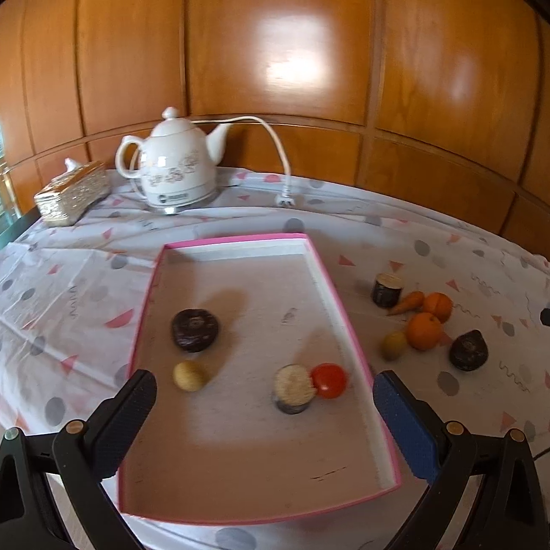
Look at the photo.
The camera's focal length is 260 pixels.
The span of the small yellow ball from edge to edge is 2.8 centimeters.
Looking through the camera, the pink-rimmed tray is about 28.0 centimeters away.
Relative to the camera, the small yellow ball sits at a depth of 19.3 centimeters.
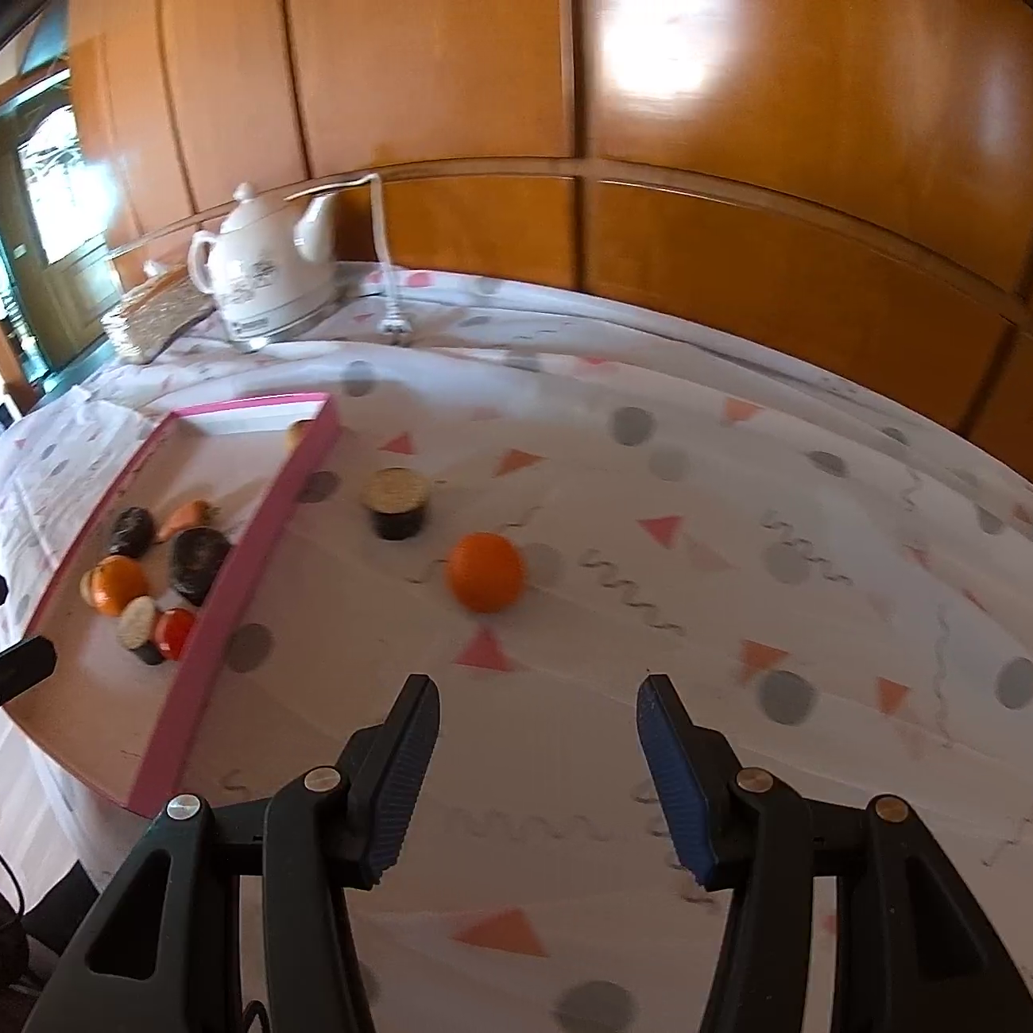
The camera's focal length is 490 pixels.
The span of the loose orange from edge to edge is 4.0 centimeters.
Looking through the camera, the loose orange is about 22.8 centimeters away.
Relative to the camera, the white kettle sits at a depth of 40.2 centimeters.
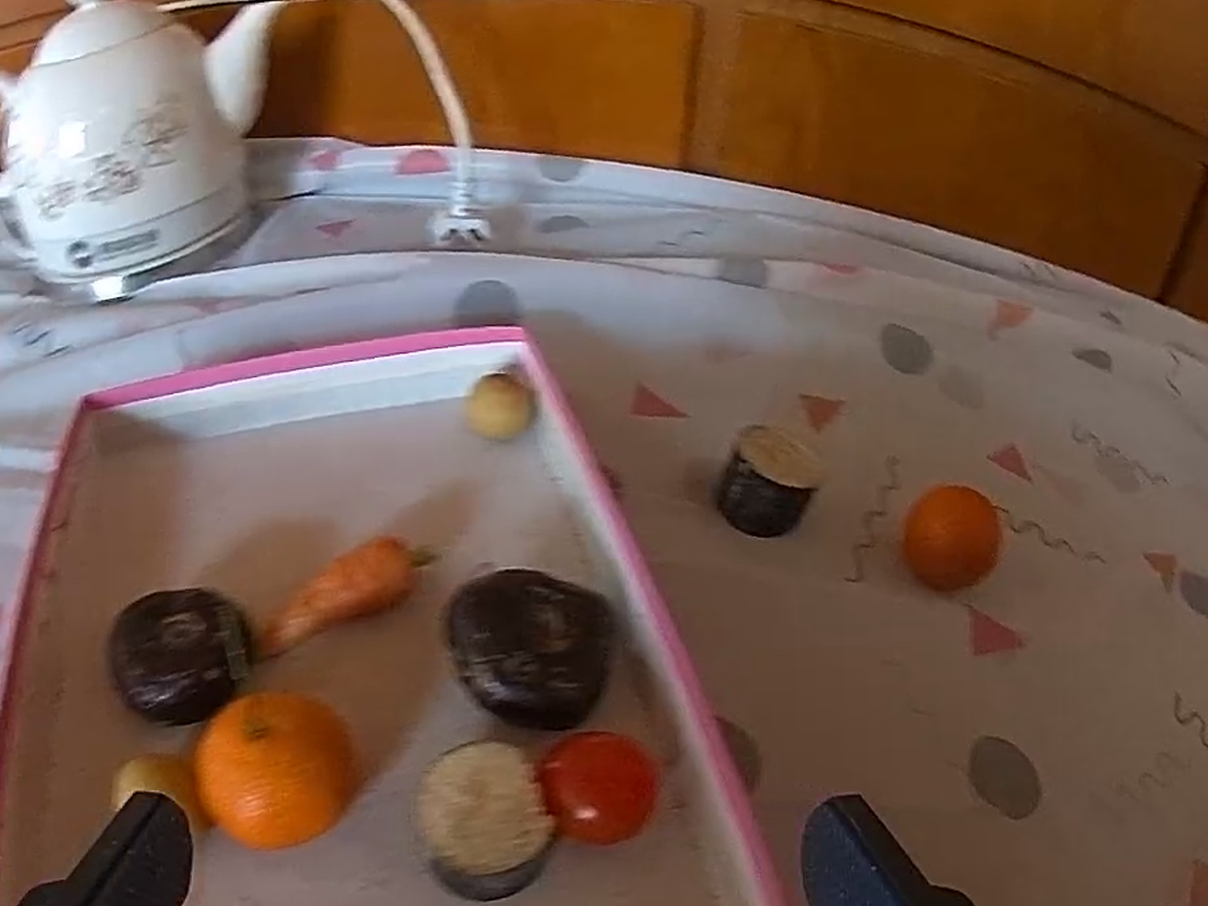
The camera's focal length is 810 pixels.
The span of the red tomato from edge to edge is 3.0 centimeters.
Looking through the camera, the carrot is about 24.3 centimeters away.
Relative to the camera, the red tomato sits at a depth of 19.2 centimeters.
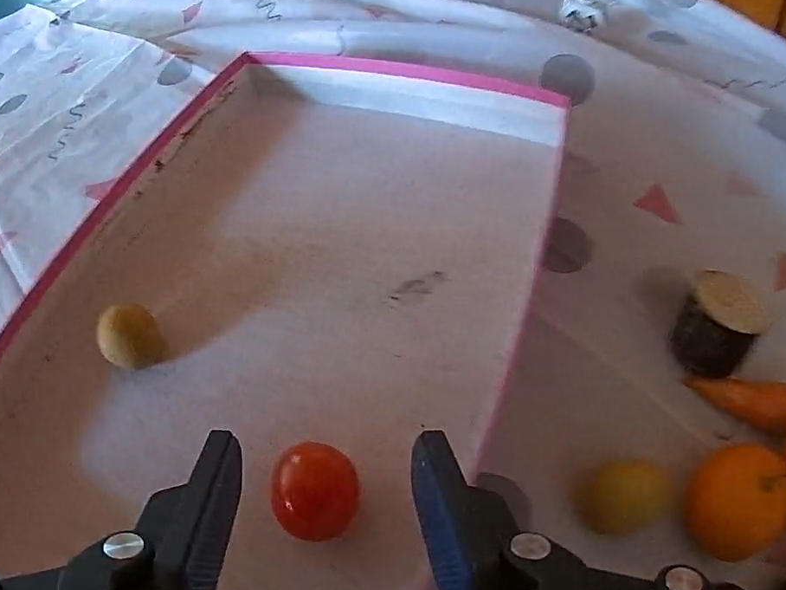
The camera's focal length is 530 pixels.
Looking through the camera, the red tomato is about 14.7 centimeters away.
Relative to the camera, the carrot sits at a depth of 15.2 centimeters.
